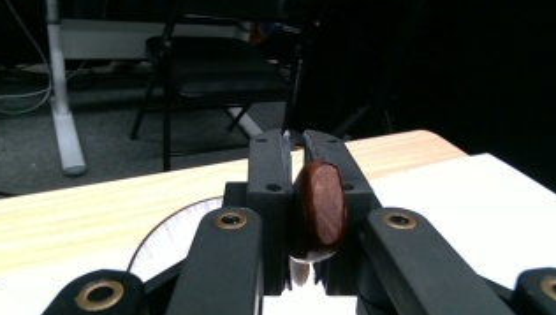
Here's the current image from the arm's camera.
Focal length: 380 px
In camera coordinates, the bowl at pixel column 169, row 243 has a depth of 25.9 centimetres.
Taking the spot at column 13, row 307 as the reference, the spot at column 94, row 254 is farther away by 6.6 centimetres.
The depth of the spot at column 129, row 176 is 127.4 centimetres.
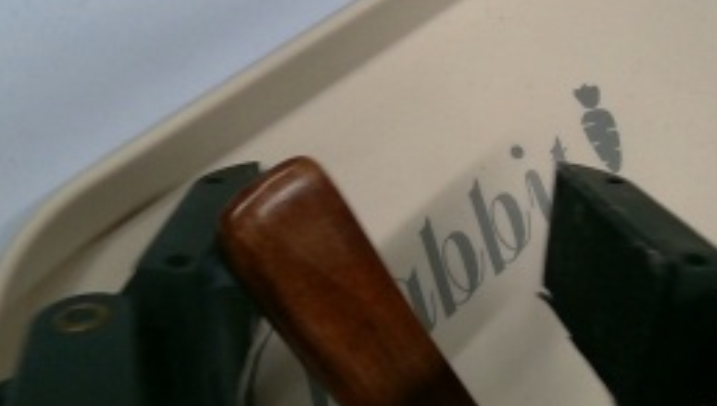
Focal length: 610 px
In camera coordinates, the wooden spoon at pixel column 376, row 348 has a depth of 8.0 centimetres.
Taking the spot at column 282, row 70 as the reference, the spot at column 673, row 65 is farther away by 3.0 centimetres.
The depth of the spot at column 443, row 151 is 12.1 centimetres.
